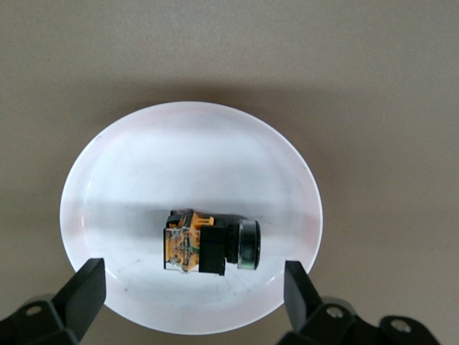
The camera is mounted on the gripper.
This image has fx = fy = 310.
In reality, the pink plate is 18.4 centimetres wide.
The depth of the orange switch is 20.6 centimetres.
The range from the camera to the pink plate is 22.0 centimetres.
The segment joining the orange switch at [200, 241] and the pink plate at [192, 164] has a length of 5.4 centimetres.
